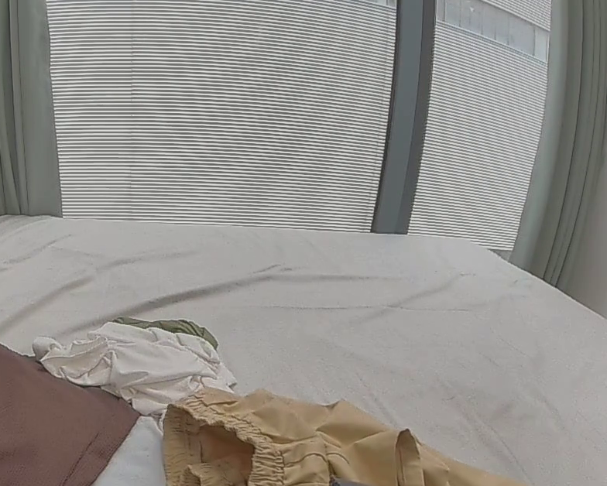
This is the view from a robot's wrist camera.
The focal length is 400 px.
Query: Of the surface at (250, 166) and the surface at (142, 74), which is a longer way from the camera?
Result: surface at (250, 166)
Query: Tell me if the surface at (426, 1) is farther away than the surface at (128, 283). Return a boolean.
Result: true
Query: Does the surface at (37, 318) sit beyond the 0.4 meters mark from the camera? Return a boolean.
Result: true
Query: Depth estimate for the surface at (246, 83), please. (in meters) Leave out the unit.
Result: 1.47
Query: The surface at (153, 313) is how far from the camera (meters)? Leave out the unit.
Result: 0.69
